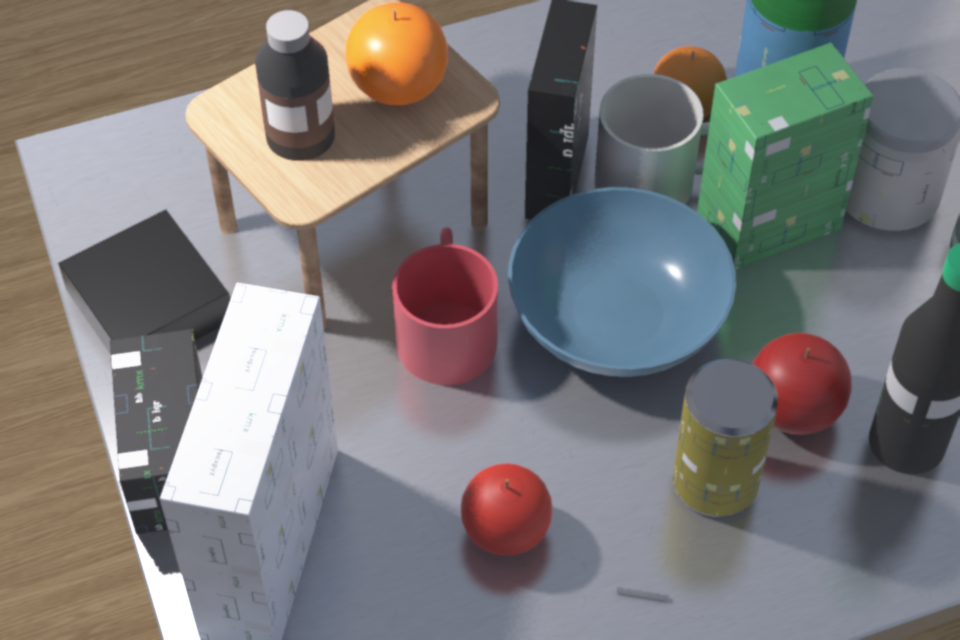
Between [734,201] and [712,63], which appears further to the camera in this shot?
[712,63]

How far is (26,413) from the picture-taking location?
2.352 meters

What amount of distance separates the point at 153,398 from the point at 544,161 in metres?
0.372

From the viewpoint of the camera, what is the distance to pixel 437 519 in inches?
55.79

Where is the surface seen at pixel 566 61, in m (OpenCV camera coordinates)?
(0.068, -0.203, 1.473)

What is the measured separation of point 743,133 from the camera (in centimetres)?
143.7

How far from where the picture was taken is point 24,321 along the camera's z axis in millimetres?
2434

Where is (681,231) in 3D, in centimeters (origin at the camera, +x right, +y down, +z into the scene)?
(16.5, -7.2, 153.5)

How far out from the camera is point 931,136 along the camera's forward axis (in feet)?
4.884

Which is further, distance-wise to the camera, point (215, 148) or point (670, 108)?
point (670, 108)

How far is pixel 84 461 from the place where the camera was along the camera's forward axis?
2.310m

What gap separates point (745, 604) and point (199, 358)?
0.473 meters

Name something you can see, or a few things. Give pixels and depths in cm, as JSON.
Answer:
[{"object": "box", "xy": [559, 104], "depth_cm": 146.2}]

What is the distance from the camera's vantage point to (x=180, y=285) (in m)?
1.498

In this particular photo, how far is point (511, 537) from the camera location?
1.357m

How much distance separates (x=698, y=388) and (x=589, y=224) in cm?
25.3

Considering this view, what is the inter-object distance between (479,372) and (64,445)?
986 mm
